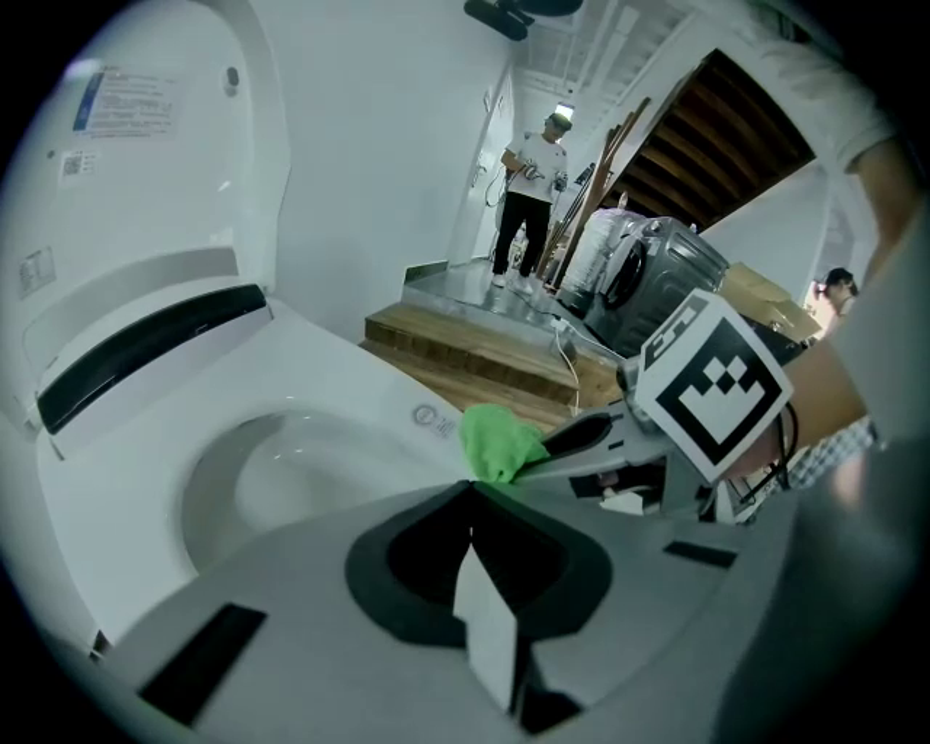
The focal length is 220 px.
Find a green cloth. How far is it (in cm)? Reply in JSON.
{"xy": [499, 442], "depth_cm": 16.7}
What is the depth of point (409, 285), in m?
1.20
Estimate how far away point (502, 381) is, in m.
0.97
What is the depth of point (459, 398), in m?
0.83
